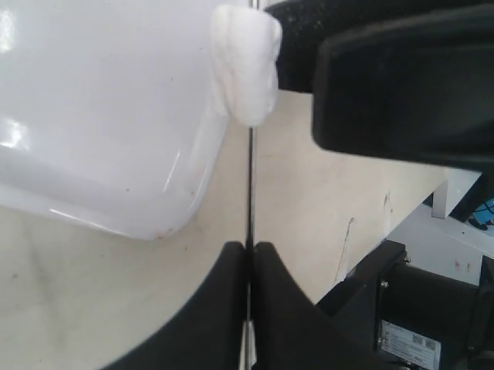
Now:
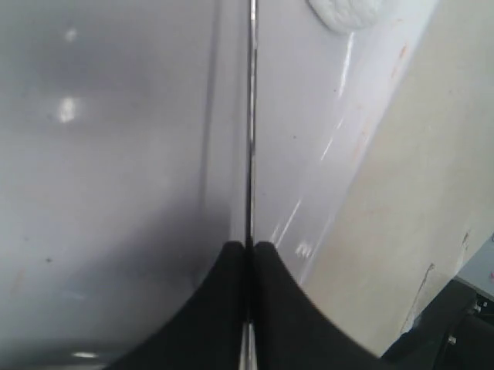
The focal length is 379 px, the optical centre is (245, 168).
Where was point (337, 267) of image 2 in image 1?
[245, 198]
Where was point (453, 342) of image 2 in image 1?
[386, 285]
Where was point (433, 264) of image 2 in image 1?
[354, 219]
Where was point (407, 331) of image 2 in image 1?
[342, 280]
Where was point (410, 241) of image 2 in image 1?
[319, 190]
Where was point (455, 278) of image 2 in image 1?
[385, 240]
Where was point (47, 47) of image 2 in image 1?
out of view
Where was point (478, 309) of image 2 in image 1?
[408, 259]
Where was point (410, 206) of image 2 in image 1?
[310, 157]
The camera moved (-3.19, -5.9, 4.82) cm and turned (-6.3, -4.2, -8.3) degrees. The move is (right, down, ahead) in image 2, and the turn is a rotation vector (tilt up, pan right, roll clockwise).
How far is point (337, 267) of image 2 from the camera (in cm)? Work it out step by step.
Match in image 1: (245, 198)
Lens distortion: small
Corrected for the turn = (245, 198) rotated by (6.3, 4.2, 8.3) degrees = (271, 158)
Parallax in y = 158 − 267 = -109 px
Pixels from centre = 158 − 168 = -10 px
Depth = (focal length × move down − pixels from centre × move ahead) / parallax = (379 × (-5.9) − (-10) × 4.82) / (-109) = (-2236.1 − (-48.2)) / (-109) = -2187.9 / (-109) = 20.1 cm
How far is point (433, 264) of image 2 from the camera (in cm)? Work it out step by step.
Match in image 1: (354, 219)
Lens distortion: small
Corrected for the turn = (354, 219) rotated by (6.3, 4.2, 8.3) degrees = (378, 195)
Parallax in y = 195 − 264 = -69 px
Pixels from centre = 195 − 168 = 27 px
Depth = (focal length × move down − pixels from centre × move ahead) / parallax = (379 × (-5.9) − 27 × 4.82) / (-69) = (-2236.1 − 130.14) / (-69) = -2366.24 / (-69) = 34.3 cm
